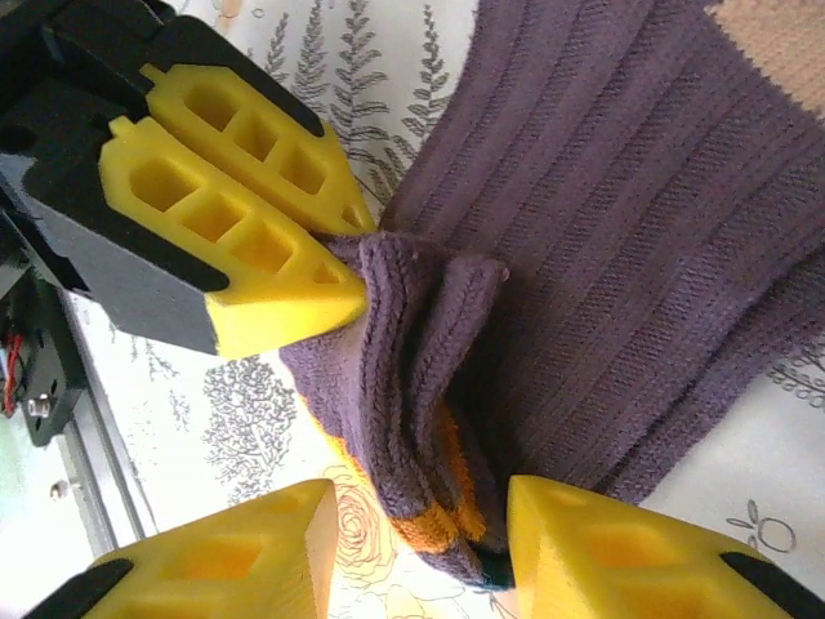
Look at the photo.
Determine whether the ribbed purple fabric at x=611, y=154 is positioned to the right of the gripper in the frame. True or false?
true
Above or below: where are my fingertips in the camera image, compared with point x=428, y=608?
Above.
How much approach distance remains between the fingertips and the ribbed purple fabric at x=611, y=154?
Approximately 4.2 centimetres.
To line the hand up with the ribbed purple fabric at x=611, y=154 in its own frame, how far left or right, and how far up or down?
Right 4.1 centimetres / up 5.6 centimetres.
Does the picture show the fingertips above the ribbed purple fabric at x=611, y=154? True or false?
False.
